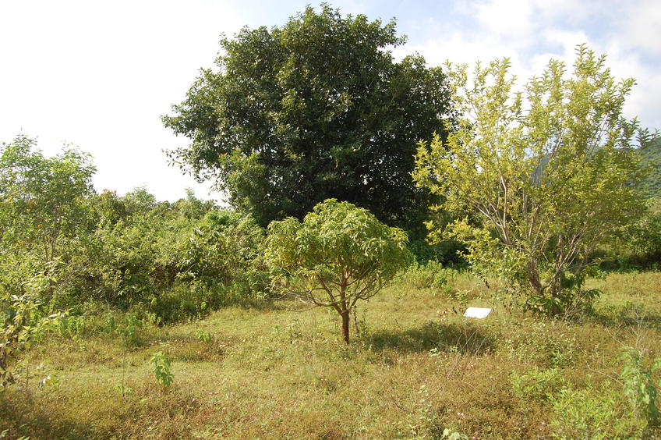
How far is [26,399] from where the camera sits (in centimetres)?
396

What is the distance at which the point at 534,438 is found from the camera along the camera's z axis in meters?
3.72

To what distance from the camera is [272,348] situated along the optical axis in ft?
20.9

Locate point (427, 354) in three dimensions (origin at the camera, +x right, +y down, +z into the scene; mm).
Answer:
(1390, 1925, 5805)

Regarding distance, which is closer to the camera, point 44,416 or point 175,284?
point 44,416

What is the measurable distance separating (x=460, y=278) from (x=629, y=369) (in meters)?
8.03

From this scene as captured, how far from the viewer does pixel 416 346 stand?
6.17 meters

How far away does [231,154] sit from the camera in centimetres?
1506

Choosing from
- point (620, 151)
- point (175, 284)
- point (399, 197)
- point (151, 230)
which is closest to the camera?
point (620, 151)

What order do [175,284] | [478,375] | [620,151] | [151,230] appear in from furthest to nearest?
[151,230]
[175,284]
[620,151]
[478,375]

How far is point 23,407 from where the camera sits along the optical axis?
381 centimetres

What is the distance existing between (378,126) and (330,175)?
8.26 ft

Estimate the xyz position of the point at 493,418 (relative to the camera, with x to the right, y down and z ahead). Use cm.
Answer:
(162, 197, 402)

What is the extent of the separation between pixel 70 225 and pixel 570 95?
32.3 ft

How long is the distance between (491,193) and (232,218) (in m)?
10.3

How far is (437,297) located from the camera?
9.87 m

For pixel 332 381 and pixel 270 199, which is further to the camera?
pixel 270 199

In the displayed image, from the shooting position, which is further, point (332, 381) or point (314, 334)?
point (314, 334)

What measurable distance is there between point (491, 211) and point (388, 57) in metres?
8.67

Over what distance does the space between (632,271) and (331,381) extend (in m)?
12.7

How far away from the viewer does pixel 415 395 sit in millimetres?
4465

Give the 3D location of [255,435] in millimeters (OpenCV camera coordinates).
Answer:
(-709, 2032, 3822)

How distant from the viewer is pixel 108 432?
12.5 feet
